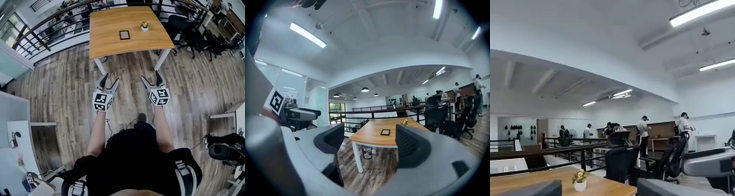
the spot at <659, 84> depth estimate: 4.2 m
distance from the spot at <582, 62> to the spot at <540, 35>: 0.7 m
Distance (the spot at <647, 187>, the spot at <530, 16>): 2.3 m
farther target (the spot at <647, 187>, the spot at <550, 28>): the spot at <550, 28>
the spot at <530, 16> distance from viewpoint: 1.6 m
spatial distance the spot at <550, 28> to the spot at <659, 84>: 3.4 m
